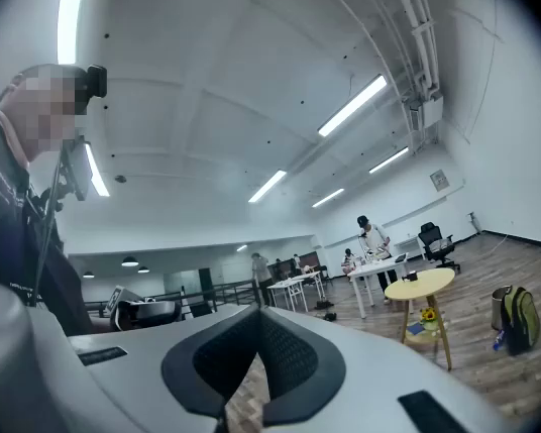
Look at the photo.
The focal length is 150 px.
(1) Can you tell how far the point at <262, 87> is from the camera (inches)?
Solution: Approximately 105.2 inches.
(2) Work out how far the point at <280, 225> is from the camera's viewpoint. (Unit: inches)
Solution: Approximately 283.8 inches.
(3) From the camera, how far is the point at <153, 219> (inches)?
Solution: Approximately 165.6 inches.
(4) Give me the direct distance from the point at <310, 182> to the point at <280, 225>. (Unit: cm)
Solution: Approximately 240.6 centimeters.
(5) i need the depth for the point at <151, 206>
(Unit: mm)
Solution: Approximately 4268 millimeters.
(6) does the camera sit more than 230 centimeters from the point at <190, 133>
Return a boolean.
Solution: True
